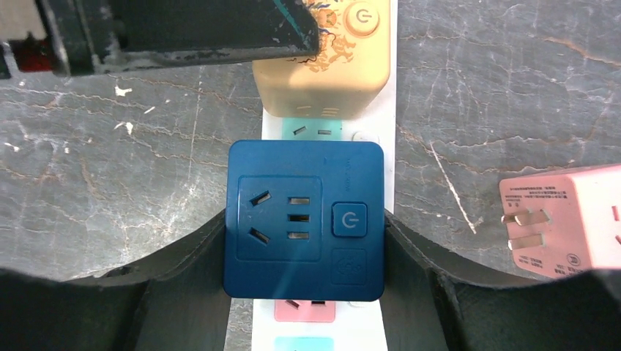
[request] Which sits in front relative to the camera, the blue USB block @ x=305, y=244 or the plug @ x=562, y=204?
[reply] The blue USB block.
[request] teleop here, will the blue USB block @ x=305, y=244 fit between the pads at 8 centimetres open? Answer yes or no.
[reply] Yes.
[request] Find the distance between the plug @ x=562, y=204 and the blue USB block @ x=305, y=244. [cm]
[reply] 14.6 centimetres.
